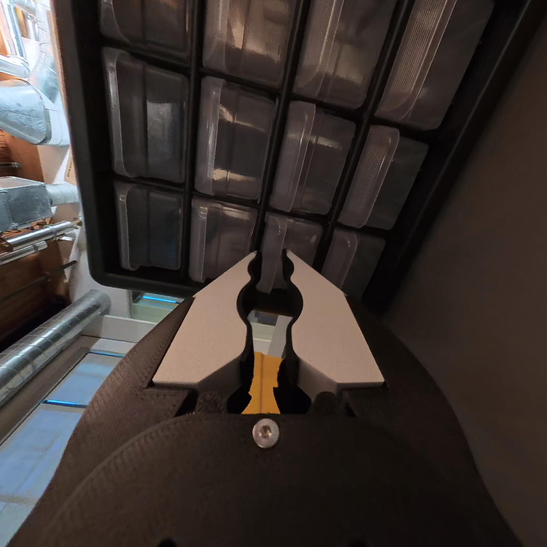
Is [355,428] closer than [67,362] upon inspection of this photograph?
Yes

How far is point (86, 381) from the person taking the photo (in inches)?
110.35

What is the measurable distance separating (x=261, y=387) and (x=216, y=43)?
25.3 cm

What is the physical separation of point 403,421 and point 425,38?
15.6 centimetres

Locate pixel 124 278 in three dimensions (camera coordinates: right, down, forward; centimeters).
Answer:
(-9.9, 0.3, 15.2)

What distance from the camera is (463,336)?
0.114 metres

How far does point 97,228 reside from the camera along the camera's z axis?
13.7 centimetres

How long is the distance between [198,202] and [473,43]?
0.529 feet

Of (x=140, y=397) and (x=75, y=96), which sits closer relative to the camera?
(x=140, y=397)

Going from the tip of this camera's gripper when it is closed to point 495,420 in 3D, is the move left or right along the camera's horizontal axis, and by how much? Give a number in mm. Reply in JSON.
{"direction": "right", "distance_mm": 92}

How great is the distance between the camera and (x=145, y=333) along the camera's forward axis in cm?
326.5

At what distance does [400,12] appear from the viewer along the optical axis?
105 millimetres

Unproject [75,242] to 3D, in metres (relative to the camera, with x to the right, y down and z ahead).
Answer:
(-2.400, -0.375, 2.783)

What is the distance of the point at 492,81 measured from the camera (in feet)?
0.356

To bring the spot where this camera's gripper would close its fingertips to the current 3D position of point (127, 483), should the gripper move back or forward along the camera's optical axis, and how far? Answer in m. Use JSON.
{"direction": "back", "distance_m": 0.109}

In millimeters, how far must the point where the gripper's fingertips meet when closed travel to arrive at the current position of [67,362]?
3912

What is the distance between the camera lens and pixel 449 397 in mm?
115

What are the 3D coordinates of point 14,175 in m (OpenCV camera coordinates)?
(-2.761, -1.042, 2.443)

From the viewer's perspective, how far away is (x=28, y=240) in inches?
77.31

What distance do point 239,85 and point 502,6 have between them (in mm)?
125

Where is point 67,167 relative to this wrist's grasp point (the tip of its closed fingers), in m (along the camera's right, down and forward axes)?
(-2.149, -1.092, 2.247)

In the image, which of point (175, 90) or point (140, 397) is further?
point (175, 90)

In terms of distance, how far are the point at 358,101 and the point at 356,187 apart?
43 millimetres

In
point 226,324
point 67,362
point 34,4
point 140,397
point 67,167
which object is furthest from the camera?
point 67,362

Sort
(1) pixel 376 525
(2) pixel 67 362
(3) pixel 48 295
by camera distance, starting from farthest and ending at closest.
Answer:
(3) pixel 48 295 > (2) pixel 67 362 > (1) pixel 376 525

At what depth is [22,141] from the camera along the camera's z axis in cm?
232.6

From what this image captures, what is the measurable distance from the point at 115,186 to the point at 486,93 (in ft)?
0.658
